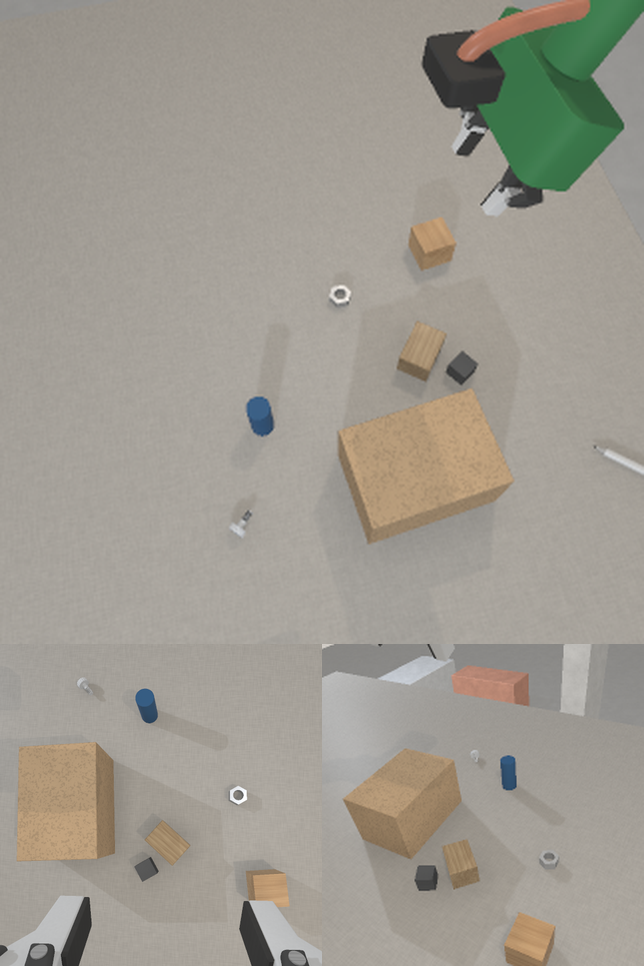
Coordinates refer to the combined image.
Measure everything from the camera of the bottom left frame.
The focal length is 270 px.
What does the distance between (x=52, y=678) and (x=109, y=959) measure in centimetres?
48.5

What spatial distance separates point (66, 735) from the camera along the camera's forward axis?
18.51 inches

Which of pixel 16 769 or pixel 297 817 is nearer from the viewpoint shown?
pixel 297 817

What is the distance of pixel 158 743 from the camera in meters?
0.46

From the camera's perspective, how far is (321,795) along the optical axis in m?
0.43

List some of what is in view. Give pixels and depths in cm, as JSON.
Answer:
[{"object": "box", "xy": [65, 803], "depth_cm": 35.9}, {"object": "cylinder", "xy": [146, 705], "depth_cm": 39.9}, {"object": "cube", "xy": [268, 887], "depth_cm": 37.6}, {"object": "block", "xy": [167, 842], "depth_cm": 40.1}, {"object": "nut", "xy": [243, 793], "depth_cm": 42.4}, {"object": "bolt", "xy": [84, 685], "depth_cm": 46.2}]

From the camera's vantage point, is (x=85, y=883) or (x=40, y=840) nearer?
(x=40, y=840)

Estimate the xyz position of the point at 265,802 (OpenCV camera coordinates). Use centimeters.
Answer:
(16.6, -0.4, 43.2)

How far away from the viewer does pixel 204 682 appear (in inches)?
18.10

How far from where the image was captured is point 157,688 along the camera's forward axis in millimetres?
465

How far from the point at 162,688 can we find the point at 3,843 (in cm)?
37.9

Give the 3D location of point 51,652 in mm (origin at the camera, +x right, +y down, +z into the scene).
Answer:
(-197, -275, 488)

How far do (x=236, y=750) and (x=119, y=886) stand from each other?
11.45 inches

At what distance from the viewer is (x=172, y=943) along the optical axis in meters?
0.42

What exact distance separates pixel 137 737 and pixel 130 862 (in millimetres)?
208

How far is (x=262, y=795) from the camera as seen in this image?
0.43 metres

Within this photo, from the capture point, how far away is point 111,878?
43.9cm

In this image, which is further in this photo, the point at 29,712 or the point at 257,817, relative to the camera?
the point at 29,712
